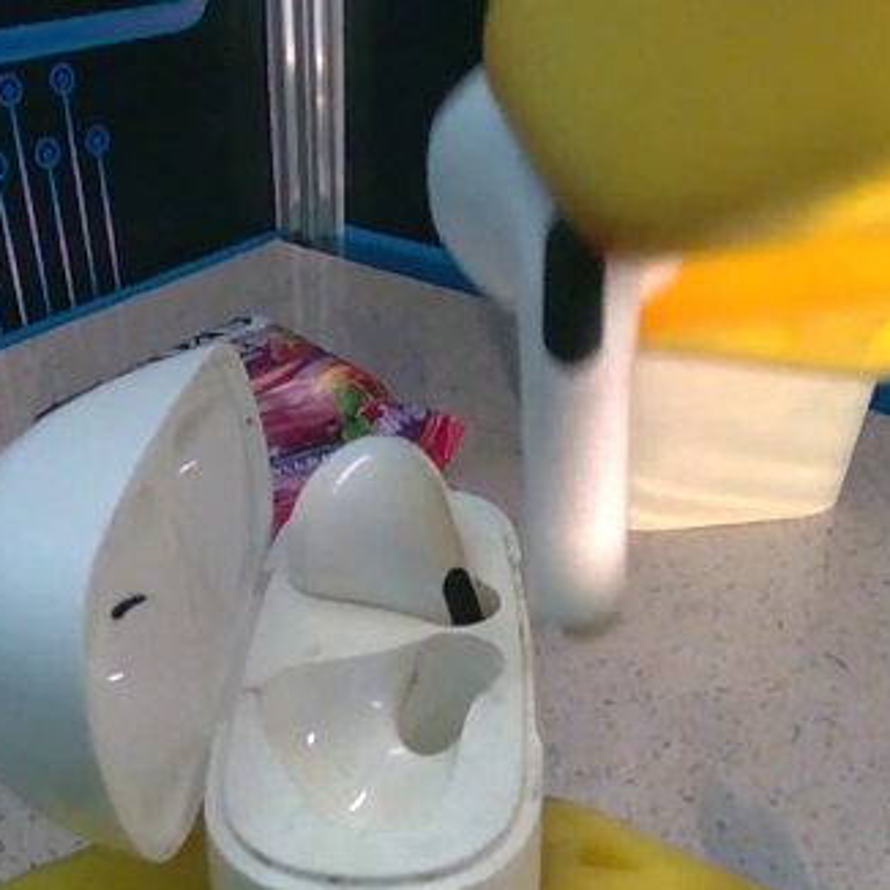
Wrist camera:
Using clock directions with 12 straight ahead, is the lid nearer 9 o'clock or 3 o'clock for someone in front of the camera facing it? 3 o'clock
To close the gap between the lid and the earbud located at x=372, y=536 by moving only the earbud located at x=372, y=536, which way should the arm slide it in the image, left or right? left
